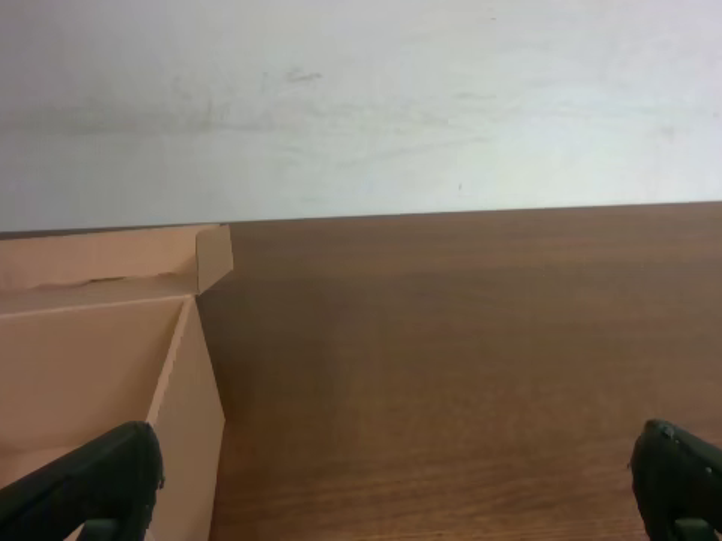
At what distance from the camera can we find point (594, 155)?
60.3 cm

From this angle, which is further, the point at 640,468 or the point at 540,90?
the point at 540,90

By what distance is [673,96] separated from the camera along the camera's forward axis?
568 millimetres

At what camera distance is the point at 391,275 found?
0.496m

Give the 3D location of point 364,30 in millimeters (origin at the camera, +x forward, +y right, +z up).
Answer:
(534, 5, 262)

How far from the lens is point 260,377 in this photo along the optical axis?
373mm

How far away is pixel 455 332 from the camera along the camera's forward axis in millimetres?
408

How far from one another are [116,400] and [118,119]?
38.9cm

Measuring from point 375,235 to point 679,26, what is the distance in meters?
0.427

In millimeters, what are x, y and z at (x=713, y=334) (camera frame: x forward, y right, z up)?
(388, 300, -55)

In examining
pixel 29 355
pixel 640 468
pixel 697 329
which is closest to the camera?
pixel 640 468

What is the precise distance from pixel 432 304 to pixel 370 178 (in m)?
0.231

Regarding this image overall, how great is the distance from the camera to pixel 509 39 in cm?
53.9

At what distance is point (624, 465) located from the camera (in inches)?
11.18

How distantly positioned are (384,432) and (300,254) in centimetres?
27.1

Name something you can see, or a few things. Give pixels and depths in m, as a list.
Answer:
- container [54,361]: 0.296 m

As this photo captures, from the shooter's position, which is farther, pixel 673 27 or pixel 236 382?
pixel 673 27

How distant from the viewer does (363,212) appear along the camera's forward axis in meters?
0.641
